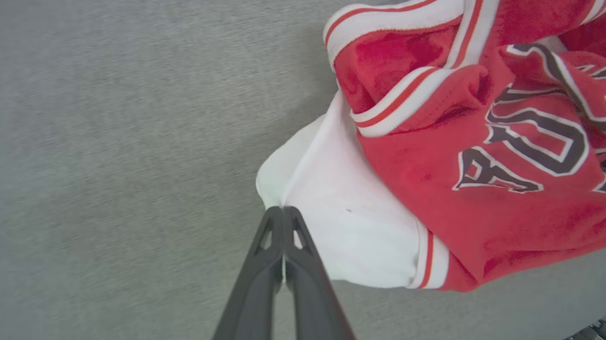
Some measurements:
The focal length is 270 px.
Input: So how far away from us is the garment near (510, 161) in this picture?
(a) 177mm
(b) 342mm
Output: a
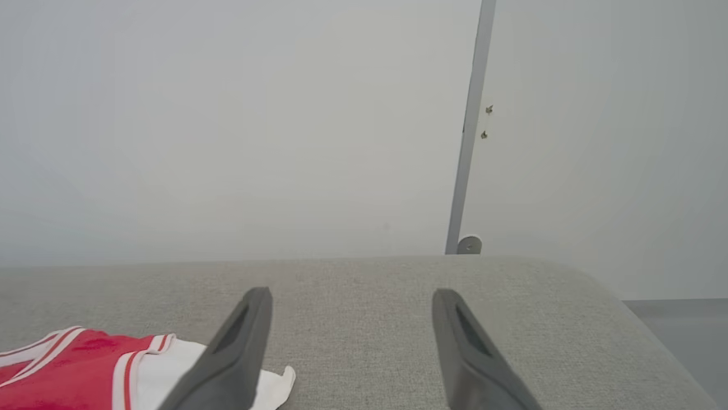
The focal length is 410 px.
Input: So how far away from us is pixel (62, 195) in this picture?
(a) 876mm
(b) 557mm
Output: b
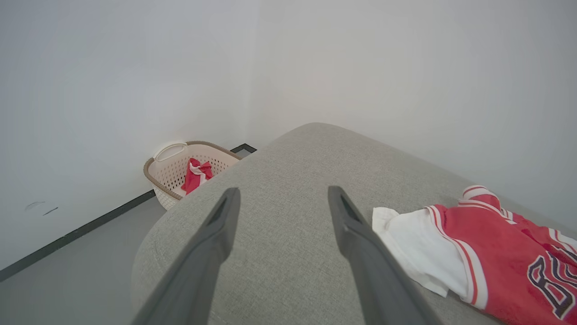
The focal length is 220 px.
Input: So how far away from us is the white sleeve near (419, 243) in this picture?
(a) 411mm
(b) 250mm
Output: b
